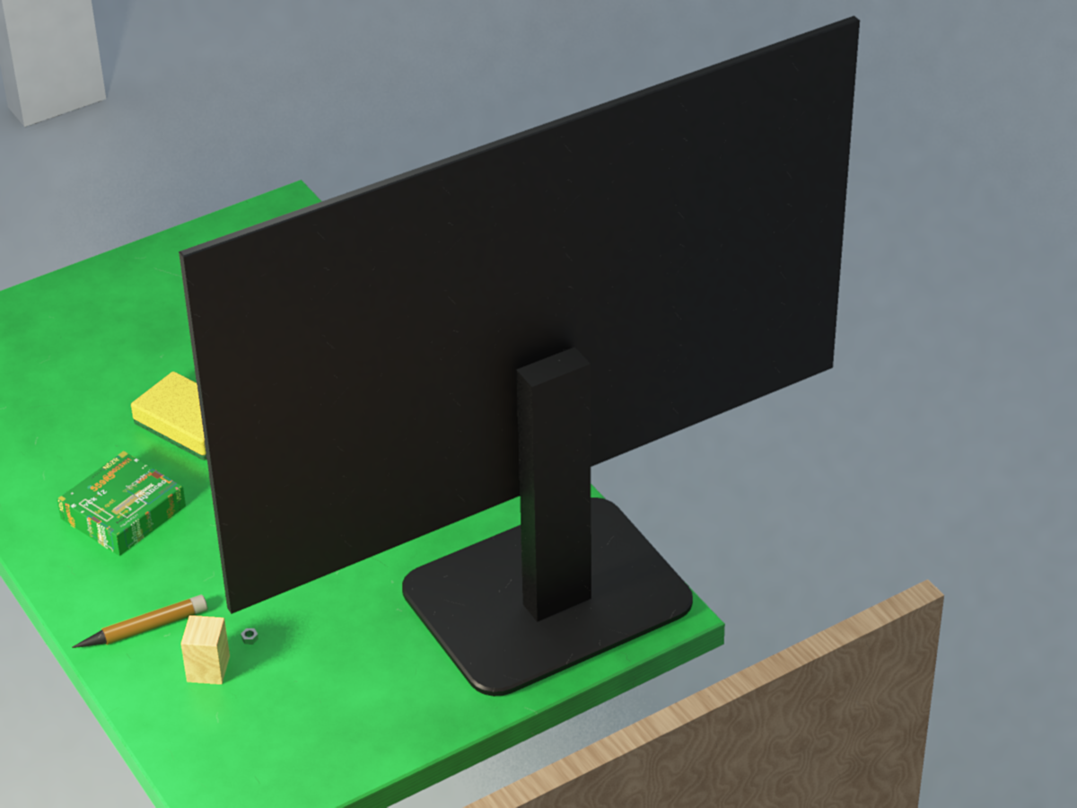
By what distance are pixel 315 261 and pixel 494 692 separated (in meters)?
0.467

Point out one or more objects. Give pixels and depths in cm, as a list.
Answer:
- marker (146,622): 224.8 cm
- box (121,503): 234.3 cm

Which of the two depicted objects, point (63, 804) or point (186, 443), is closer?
point (186, 443)

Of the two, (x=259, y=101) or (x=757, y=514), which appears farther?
(x=259, y=101)

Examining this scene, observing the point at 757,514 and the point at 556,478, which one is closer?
the point at 556,478

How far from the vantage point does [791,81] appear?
6.749 ft

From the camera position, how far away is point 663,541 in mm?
3207

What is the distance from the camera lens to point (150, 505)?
7.675ft

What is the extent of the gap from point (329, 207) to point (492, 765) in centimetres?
119.5

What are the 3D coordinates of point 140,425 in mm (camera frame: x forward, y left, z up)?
(2457, 379, -20)

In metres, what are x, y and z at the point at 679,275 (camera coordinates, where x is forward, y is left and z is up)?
(2.121, -0.116, 0.106)

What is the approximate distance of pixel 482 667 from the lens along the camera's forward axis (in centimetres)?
220.5

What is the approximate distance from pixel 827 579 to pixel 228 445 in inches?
52.56

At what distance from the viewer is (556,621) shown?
7.365 feet

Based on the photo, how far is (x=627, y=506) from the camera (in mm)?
3256

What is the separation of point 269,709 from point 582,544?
0.985ft

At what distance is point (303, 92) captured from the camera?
155.99 inches

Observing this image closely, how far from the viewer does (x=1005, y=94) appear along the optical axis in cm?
392.7
